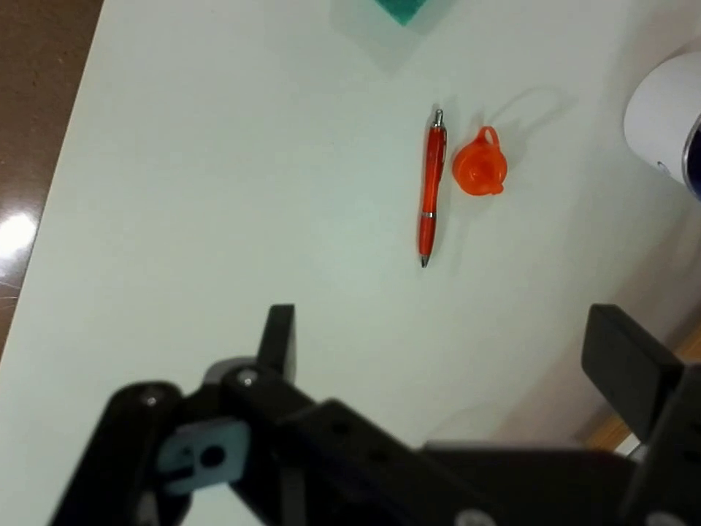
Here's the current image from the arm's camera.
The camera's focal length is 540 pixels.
Question: Tell me which of the spot at pixel [302, 298] and the spot at pixel [529, 396] sits nearer to the lens.
Answer: spot at pixel [302, 298]

Question: Find the real distance, not the image one, between the pen at [432, 185] and the orange cap at [480, 167]. Measure in centimeters.
Answer: 3.9

Question: distance camera the pen at [432, 185]
Measure in centimeters.
Answer: 43.4

Question: Range to the spot at pixel [14, 373] (centimeters)?
Answer: 48.7

Question: Which sits further from the lens, the orange cap at [480, 167] or the spot at pixel [48, 464]?
Answer: spot at pixel [48, 464]

Question: Which one is farther, camera-wise: the spot at pixel [536, 359] or the spot at pixel [599, 365]?
Answer: spot at pixel [536, 359]

